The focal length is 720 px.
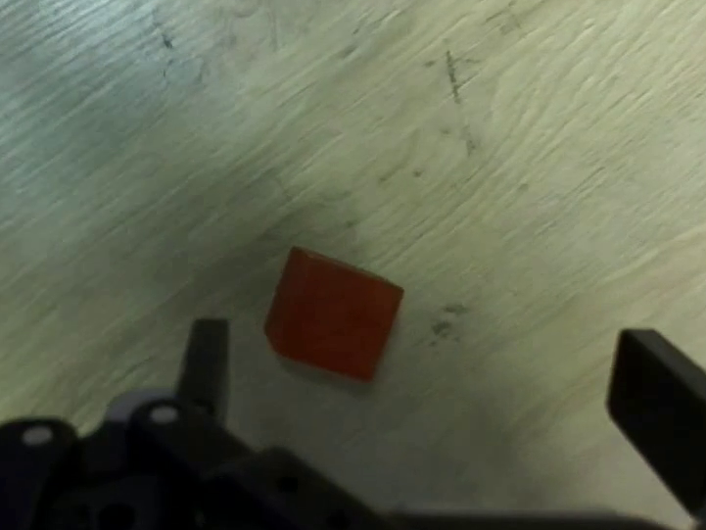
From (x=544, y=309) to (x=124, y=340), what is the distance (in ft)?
0.619

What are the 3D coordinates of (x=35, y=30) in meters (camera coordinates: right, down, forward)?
(-0.119, -0.088, 0.261)

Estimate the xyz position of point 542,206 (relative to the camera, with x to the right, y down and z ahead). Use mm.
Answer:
(84, -26, 334)

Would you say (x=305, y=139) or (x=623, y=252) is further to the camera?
(x=623, y=252)

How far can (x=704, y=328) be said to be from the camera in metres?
0.368

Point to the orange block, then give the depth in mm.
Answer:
[335,314], 303 mm

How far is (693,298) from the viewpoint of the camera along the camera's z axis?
364 millimetres

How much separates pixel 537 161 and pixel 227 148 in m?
0.138

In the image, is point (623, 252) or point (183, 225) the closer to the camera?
point (183, 225)

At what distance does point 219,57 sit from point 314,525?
23.3cm

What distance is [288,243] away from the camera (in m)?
0.300

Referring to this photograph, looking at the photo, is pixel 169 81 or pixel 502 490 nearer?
pixel 169 81

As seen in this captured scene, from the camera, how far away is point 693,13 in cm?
34.5

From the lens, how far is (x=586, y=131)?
33.6cm

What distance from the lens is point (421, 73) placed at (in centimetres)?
31.0

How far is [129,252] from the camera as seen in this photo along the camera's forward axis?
0.281 meters

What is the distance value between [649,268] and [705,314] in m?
0.040

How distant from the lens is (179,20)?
0.277 metres
